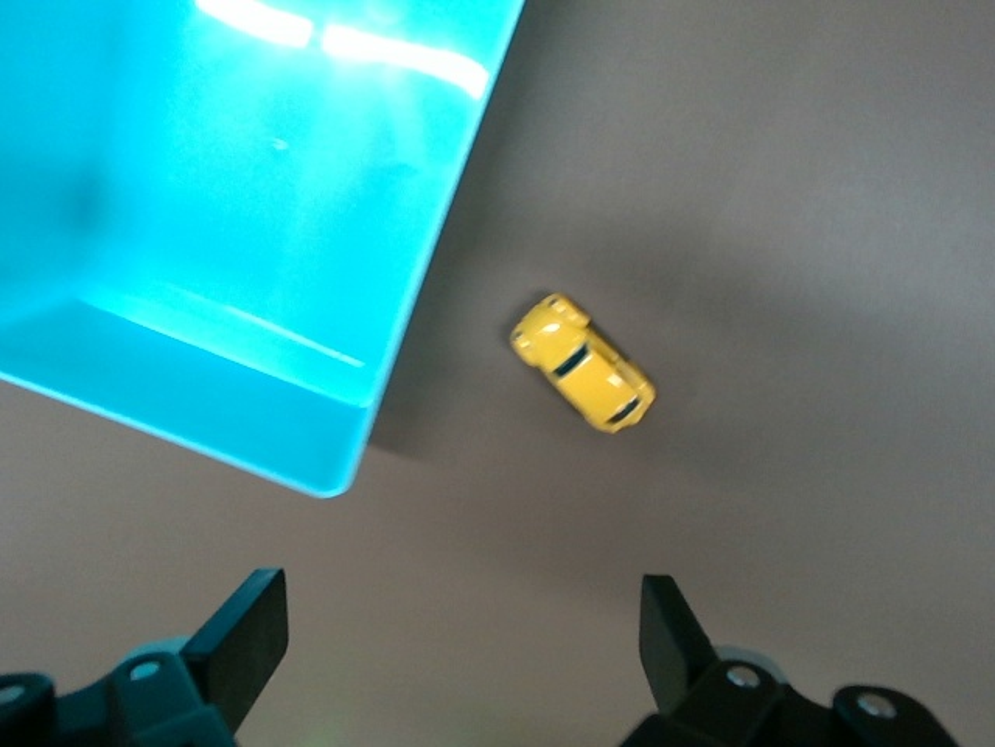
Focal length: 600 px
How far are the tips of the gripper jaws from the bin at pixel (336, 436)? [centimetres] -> 25.0 cm from the fingertips.
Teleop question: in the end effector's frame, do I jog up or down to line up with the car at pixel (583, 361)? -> Shift up.
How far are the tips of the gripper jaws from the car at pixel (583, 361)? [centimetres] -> 24.6 cm from the fingertips.
